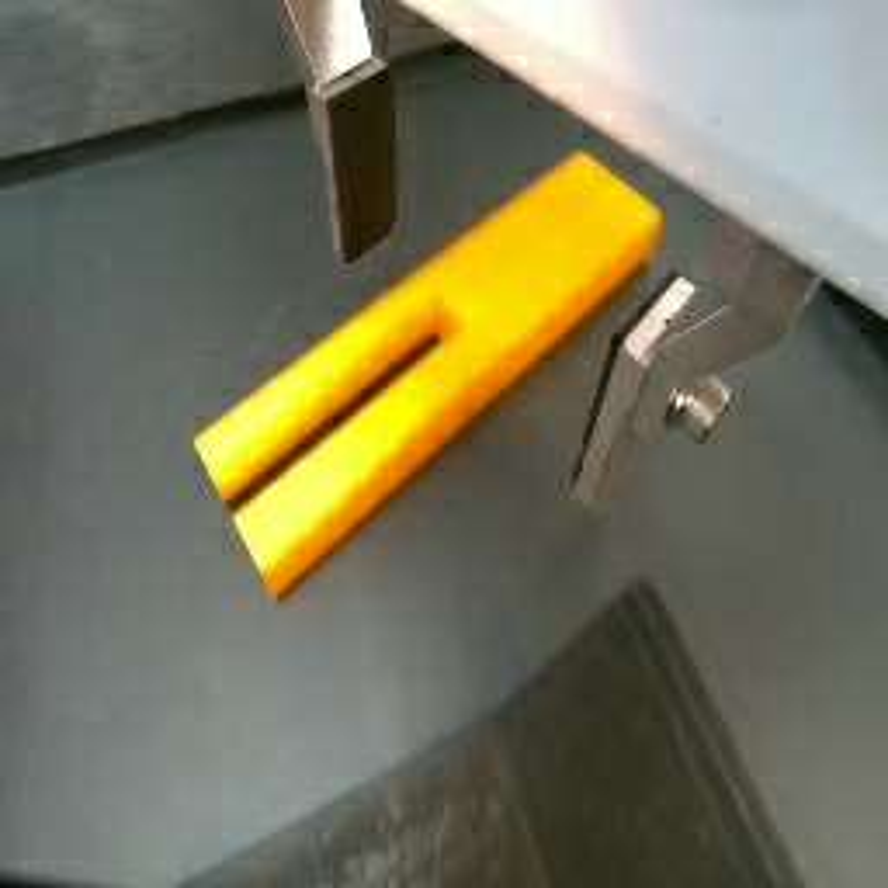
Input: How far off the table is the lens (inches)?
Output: 5.0
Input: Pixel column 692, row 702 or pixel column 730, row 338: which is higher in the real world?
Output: pixel column 730, row 338
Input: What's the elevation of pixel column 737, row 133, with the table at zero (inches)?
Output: 3.6
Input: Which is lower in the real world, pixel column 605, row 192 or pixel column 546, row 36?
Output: pixel column 605, row 192
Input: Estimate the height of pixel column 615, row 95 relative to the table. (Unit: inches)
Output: 3.6
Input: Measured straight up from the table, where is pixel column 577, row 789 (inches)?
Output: 0.6
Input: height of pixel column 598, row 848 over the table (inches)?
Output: 0.6
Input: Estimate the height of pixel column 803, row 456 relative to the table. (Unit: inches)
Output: 0.0
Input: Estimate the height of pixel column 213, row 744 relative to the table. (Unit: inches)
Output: 0.0
